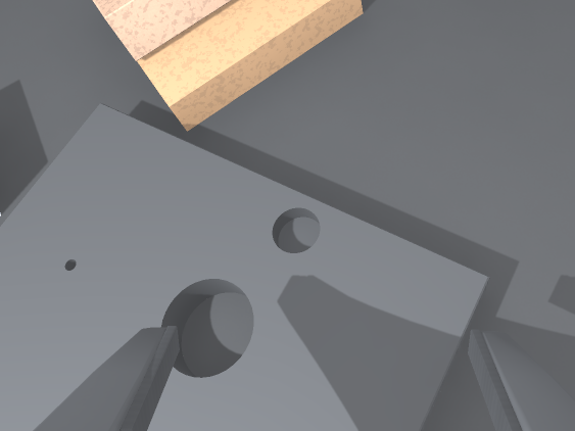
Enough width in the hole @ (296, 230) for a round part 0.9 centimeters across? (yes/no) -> Yes.
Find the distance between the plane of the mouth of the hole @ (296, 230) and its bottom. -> ~0.8 centimeters.
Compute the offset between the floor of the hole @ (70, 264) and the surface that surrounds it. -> ~0.5 centimeters.
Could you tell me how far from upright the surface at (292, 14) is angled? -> ~90 deg.
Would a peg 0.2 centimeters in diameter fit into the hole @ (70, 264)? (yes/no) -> Yes.
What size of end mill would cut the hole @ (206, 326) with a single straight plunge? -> ~3.2 centimeters.
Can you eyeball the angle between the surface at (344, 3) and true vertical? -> ~0 deg.
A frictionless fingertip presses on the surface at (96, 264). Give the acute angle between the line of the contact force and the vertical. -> ~0 deg.
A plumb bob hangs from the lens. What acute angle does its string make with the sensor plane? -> ~62 deg.
